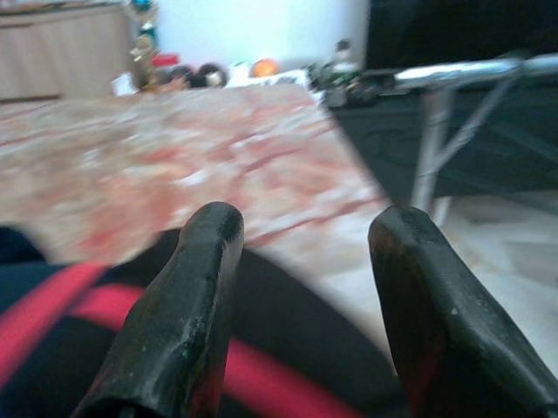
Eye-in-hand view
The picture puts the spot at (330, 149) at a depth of forty-three centimetres.
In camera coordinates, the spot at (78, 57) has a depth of eighty-six centimetres.
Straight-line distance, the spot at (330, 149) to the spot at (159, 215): twenty-two centimetres.
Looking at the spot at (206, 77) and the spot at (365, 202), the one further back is the spot at (206, 77).
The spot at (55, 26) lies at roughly eighty centimetres from the camera.
